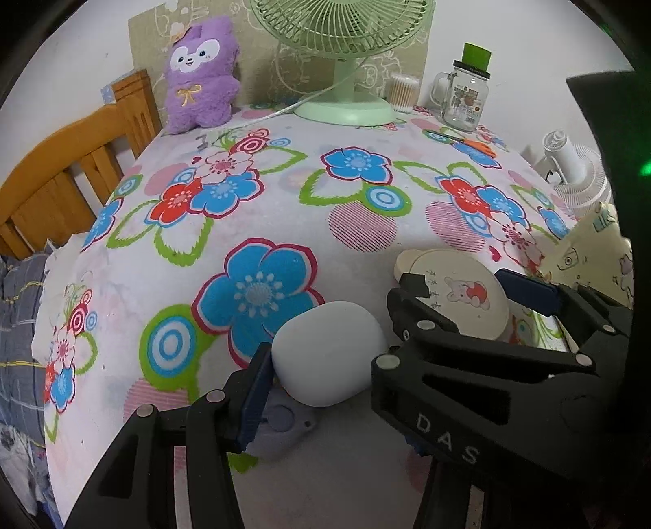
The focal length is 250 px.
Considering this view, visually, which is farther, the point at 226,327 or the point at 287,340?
the point at 226,327

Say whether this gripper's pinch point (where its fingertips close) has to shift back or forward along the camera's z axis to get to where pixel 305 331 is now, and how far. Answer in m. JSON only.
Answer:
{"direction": "back", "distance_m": 0.019}

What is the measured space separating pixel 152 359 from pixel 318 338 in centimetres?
10.7

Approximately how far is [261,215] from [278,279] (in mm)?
66

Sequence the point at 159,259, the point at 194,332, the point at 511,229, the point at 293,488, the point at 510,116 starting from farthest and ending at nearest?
the point at 510,116, the point at 511,229, the point at 159,259, the point at 194,332, the point at 293,488

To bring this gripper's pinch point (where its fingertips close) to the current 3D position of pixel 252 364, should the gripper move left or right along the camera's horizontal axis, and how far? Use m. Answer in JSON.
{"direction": "left", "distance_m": 0.031}

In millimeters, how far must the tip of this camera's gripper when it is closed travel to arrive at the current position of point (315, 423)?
40

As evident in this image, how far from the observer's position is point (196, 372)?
122mm

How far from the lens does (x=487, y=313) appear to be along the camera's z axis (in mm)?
127

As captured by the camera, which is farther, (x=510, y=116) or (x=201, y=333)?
(x=510, y=116)

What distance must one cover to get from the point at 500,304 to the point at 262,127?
35.5cm

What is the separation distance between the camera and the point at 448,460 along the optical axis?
1.91 inches

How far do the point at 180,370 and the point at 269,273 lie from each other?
0.084 meters

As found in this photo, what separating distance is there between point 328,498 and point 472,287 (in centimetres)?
14.5

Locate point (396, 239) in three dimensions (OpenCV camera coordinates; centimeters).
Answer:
(5.2, -3.4, 18.3)

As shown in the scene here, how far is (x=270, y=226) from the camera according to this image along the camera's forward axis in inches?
7.28

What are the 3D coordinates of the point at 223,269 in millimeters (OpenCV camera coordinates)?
(-72, -10, 161)

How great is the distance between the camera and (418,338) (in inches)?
3.19

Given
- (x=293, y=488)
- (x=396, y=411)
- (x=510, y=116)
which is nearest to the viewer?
(x=396, y=411)

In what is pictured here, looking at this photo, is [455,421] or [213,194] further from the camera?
[213,194]

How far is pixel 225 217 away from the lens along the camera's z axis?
7.47 inches

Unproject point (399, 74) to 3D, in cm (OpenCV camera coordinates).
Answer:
(13.3, -39.2, 33.1)

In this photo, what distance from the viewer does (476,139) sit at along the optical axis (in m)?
0.350

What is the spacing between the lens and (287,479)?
94mm

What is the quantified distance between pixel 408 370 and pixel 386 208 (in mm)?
164

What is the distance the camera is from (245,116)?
13.13 inches

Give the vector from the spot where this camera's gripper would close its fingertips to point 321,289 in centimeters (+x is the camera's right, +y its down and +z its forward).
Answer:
(-0.4, -3.2, 2.5)
